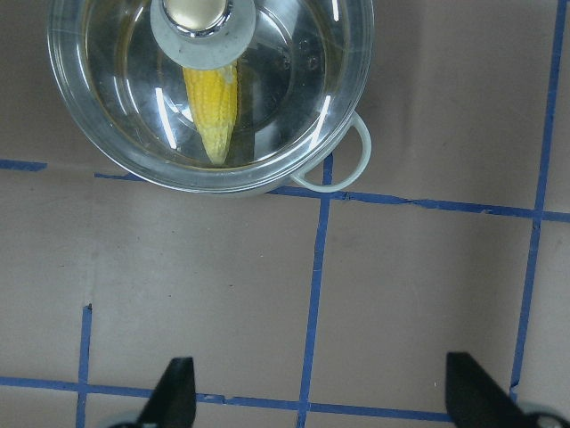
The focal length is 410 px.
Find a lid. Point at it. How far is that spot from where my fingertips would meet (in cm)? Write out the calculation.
Where the fingertips would meet: at (317, 363), depth: about 16.0 cm
Lid: at (161, 116), depth: about 39.4 cm
Ahead = object depth - fingertip depth = 39.4 - 16.0 = 23.4 cm
Right of the fingertips: about -13.1 cm
Down from the fingertips: about -15.1 cm
Distance = sqrt(ahead^2 + right^2 + down^2) = sqrt(23.4^2 + (-13.1)^2 + (-15.1)^2) = 30.8 cm
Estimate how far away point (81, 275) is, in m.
0.452
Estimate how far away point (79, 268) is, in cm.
45.2
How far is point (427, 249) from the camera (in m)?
0.458
